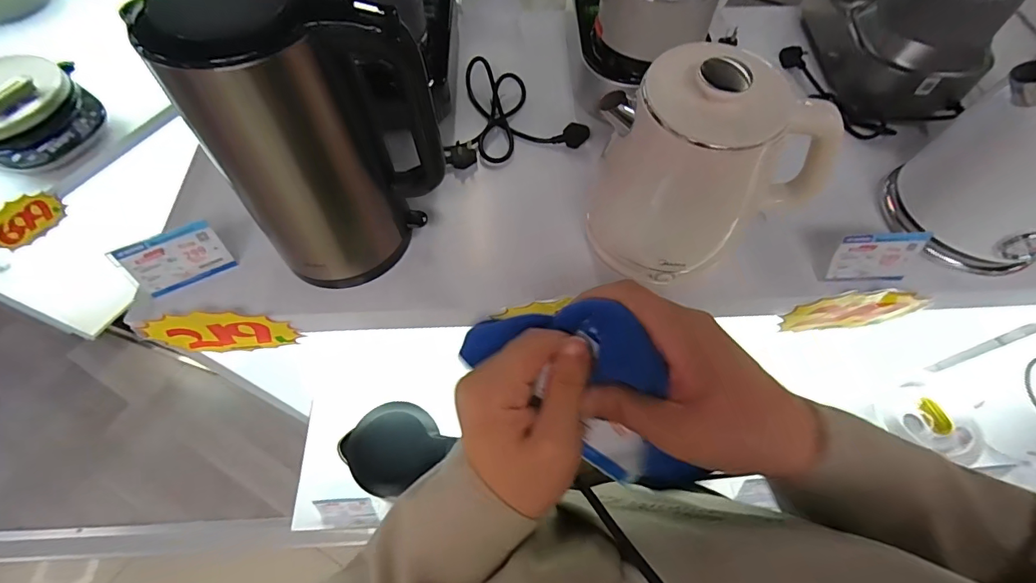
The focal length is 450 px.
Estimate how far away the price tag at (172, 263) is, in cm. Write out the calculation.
Edges: (108, 253), (237, 265)
Physical span ≈ 14.7 cm
Apparent span = sqrt((237 - 108)^2 + (265 - 253)^2) = 130 px
Distance from the camera = focal length * physical span / apparent span = 450 * 14.7 / 130 = 50.9 cm
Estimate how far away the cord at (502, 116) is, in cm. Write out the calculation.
Edges: (445, 147), (580, 146)
Physical span ≈ 19.8 cm
Apparent span = sqrt((580 - 445)^2 + (147 - 146)^2) = 135 px
Distance from the camera = focal length * physical span / apparent span = 450 * 19.8 / 135 = 66.0 cm
